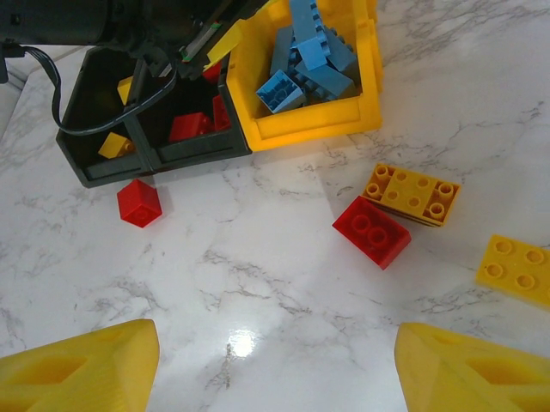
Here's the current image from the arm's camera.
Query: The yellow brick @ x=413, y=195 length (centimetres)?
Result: Around 6.2 cm long.
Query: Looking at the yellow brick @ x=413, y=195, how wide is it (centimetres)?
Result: Probably around 3.4 cm.
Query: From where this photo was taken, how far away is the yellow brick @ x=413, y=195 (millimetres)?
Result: 245 mm.
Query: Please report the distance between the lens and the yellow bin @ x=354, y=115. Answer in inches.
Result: 10.8 in from the camera.
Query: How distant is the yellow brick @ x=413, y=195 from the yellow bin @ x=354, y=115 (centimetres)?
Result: Approximately 8.1 cm.
